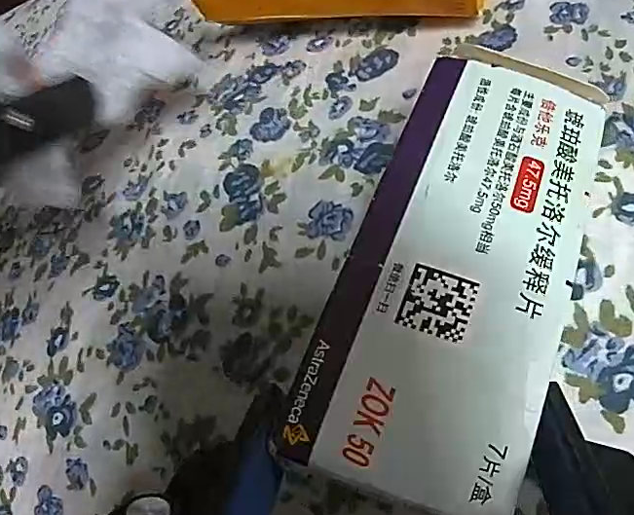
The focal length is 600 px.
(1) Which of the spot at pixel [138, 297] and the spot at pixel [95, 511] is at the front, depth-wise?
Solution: The spot at pixel [95, 511]
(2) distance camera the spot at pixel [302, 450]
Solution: 0.103 m
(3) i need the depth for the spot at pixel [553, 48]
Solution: 0.173 m
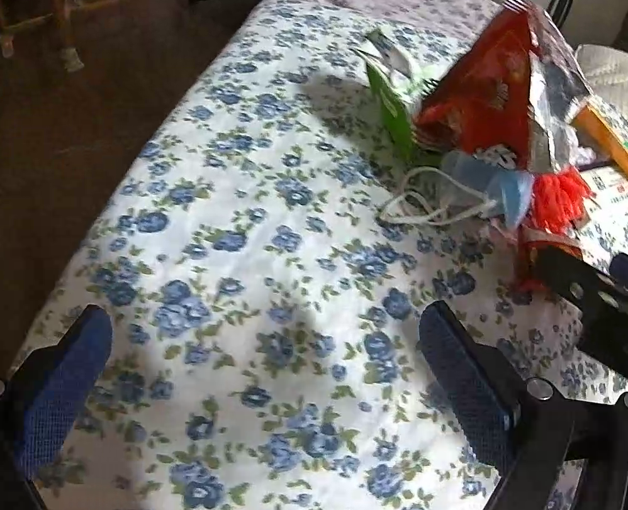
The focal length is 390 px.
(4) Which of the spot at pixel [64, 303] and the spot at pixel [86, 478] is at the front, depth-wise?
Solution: The spot at pixel [86, 478]
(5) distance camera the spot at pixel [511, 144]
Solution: 0.165 m
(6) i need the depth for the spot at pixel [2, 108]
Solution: 0.852 m
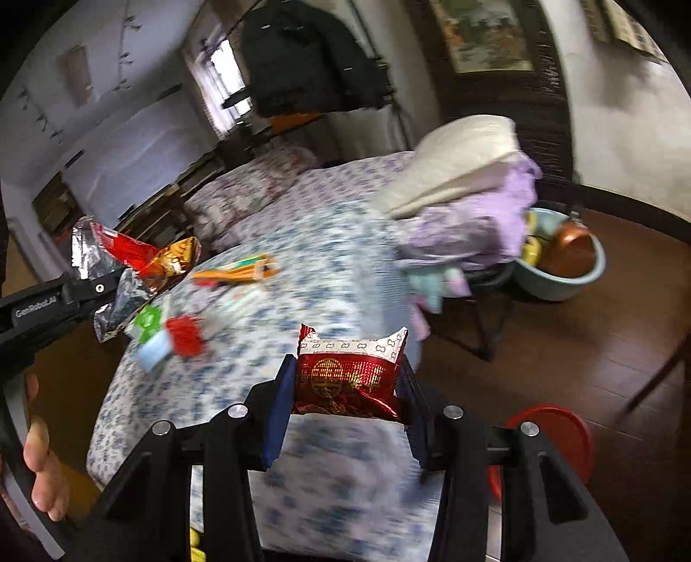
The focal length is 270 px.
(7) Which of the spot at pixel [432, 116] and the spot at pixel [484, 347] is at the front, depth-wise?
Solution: The spot at pixel [484, 347]
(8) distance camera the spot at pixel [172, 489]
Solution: 0.045 m
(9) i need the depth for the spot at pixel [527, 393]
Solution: 0.543 m
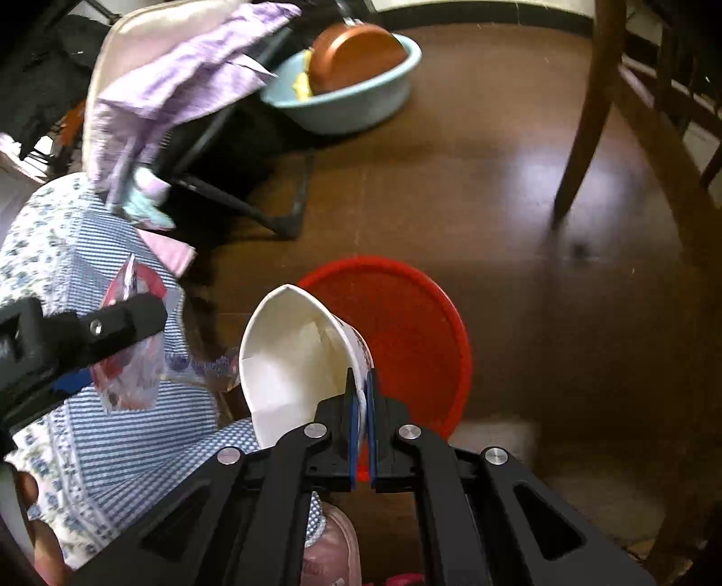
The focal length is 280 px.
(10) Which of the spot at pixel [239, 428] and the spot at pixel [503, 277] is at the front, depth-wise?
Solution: The spot at pixel [239, 428]
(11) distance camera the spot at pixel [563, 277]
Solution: 0.343 m
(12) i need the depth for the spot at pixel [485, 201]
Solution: 0.419 m
